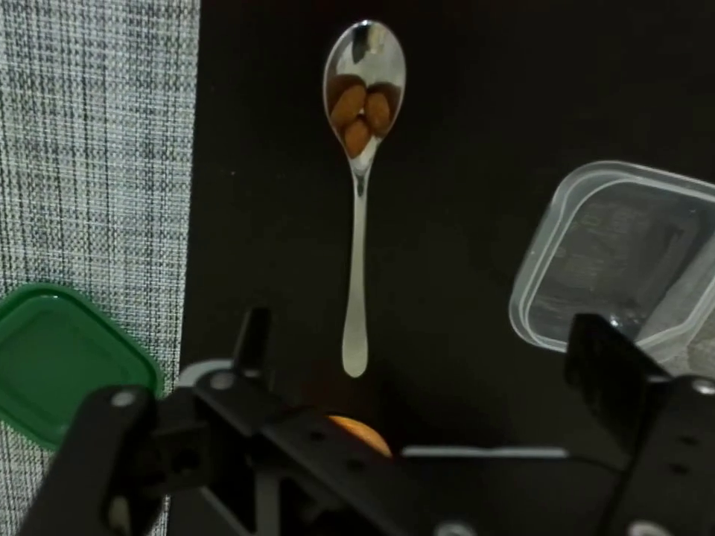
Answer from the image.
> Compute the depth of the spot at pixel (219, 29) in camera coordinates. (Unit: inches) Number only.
8.5
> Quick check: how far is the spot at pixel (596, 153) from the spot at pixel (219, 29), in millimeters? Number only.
173
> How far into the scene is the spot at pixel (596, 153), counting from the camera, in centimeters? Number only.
25.5
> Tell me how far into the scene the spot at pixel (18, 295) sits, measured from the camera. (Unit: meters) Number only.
0.250
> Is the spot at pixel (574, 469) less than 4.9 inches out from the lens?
Yes.
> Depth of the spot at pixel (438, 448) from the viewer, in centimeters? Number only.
32.7
